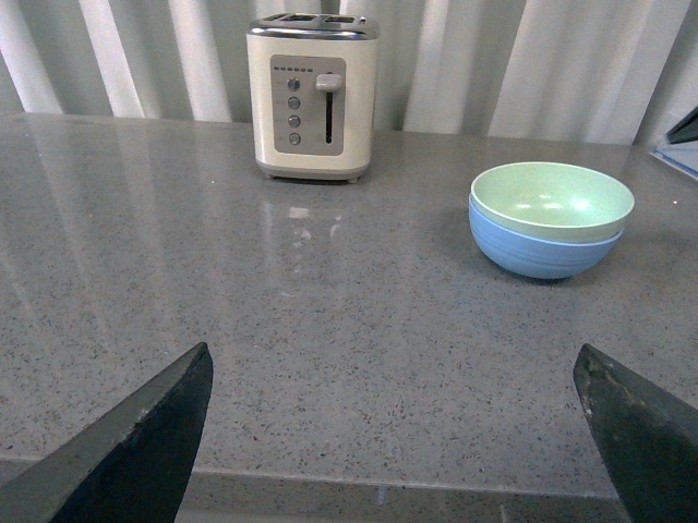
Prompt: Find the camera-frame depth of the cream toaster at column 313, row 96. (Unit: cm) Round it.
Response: 49

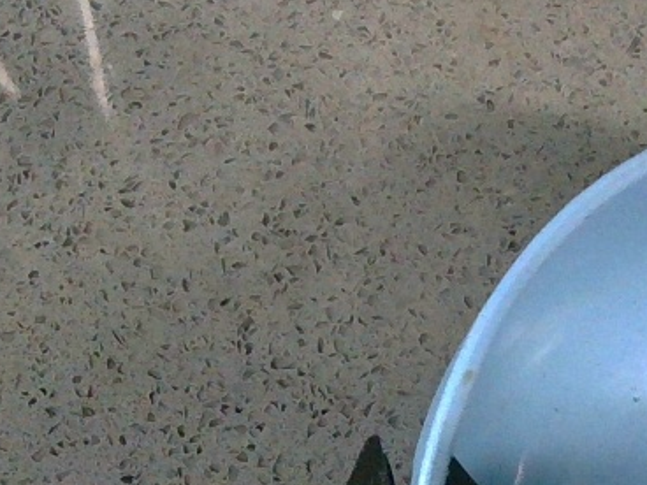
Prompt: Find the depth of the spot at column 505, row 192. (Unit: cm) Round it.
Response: 17

